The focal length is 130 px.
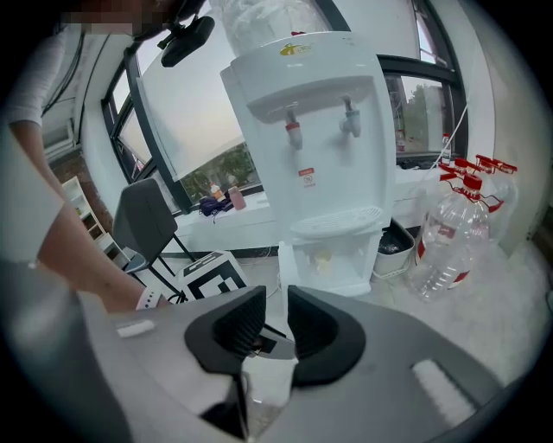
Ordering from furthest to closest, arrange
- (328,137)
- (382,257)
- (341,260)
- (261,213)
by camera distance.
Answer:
(261,213) → (341,260) → (382,257) → (328,137)

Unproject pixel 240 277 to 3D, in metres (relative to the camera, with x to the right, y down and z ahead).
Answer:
(-0.036, 0.057, 0.130)

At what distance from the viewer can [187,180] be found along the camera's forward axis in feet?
3.658

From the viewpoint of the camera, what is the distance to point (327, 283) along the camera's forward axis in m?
0.534

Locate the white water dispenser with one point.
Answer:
[311, 129]

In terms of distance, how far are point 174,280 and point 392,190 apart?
157.3cm

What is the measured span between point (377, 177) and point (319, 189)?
0.136 m

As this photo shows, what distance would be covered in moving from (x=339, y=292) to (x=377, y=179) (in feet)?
1.576

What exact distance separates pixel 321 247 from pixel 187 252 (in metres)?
1.037

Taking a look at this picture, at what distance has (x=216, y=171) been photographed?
1.020m

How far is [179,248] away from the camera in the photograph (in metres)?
1.168

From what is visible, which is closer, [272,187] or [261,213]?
[272,187]

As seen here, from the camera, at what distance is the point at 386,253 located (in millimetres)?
441

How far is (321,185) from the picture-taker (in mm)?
276

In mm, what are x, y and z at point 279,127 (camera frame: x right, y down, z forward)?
(9, -183, 213)

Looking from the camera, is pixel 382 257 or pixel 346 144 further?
pixel 382 257

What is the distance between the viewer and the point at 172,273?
3.439ft

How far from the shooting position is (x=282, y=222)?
1.027ft
